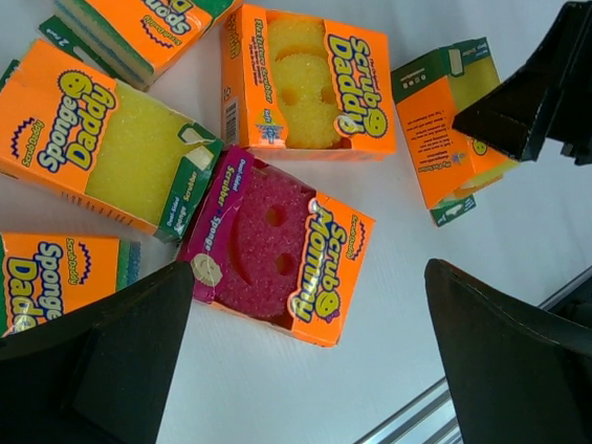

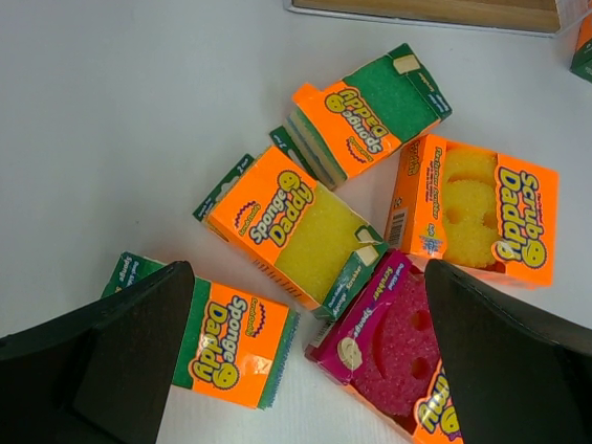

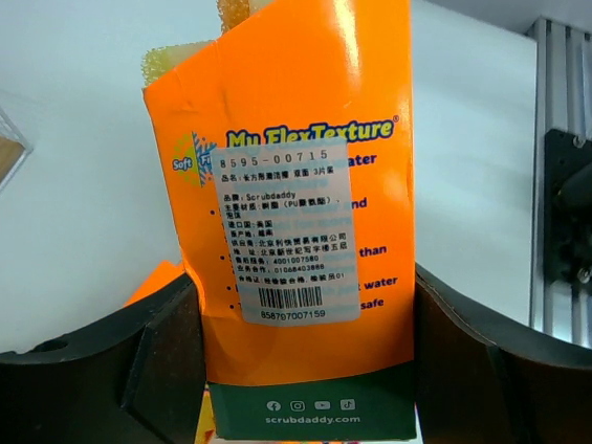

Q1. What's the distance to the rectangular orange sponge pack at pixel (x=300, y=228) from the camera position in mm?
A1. I'd estimate 105 mm.

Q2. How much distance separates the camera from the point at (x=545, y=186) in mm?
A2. Roughly 447 mm from the viewpoint.

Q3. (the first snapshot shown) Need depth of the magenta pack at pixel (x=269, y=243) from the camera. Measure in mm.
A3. Looks like 285 mm.

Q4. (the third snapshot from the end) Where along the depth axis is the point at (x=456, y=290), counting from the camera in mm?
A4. 117 mm, roughly.

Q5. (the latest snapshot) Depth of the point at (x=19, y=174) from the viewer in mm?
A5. 366 mm.

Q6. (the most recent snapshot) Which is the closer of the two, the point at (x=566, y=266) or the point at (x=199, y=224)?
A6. The point at (x=199, y=224) is closest.

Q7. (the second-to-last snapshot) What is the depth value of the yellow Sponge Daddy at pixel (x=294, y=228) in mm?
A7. That's 290 mm.

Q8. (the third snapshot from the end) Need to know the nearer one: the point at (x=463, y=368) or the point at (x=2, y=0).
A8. It's the point at (x=463, y=368).

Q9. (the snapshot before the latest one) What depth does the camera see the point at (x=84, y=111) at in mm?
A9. Its depth is about 319 mm.

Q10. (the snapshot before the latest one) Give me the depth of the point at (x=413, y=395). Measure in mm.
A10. Roughly 296 mm.

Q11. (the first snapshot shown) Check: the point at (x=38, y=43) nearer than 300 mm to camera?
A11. yes

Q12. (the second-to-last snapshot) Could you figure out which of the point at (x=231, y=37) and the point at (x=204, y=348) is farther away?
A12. The point at (x=231, y=37), by depth.

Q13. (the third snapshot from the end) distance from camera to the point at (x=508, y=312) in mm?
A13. Somewhere near 91 mm.

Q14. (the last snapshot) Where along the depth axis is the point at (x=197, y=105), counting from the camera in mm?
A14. The depth is 100 mm.

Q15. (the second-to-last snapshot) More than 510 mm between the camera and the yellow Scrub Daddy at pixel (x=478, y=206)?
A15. no

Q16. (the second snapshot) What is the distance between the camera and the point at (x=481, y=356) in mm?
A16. I'd estimate 100 mm.

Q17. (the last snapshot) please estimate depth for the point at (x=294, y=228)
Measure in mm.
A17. 105 mm.

